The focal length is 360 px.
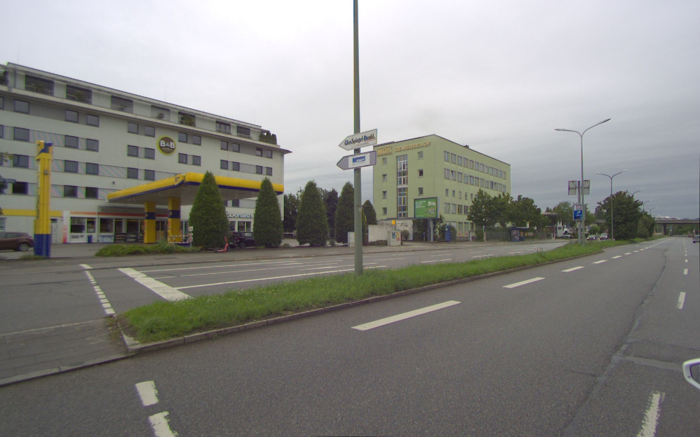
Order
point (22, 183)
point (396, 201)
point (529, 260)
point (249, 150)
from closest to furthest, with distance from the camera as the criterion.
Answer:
point (529, 260)
point (22, 183)
point (249, 150)
point (396, 201)

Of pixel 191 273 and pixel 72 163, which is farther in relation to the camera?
pixel 72 163

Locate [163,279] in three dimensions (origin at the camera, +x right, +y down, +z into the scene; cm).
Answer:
(-542, 162, 1027)

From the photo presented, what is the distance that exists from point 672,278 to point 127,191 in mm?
40930

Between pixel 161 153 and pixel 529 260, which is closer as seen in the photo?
pixel 529 260

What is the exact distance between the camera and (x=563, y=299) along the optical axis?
778 centimetres

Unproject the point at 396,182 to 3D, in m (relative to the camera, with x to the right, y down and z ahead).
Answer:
(8.76, -7.45, 71.89)

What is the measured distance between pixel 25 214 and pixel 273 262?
37.0 meters

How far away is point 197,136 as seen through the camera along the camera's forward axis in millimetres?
51532

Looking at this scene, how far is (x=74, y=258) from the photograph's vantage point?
1738 centimetres

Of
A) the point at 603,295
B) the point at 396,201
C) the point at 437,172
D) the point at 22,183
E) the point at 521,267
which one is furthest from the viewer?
the point at 396,201

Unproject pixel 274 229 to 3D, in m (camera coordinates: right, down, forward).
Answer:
(-6.23, 0.64, 28.69)

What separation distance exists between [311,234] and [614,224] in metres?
54.6

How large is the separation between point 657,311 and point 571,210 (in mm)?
32390

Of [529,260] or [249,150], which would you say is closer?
[529,260]

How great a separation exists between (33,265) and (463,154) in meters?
73.5

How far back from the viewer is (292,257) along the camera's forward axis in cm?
1983

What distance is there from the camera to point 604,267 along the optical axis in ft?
48.1

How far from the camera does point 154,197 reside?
40.8 metres

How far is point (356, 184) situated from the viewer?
850 centimetres

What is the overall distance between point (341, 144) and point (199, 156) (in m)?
48.3

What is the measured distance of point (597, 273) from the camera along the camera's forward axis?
12.6m

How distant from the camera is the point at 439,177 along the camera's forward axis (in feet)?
224
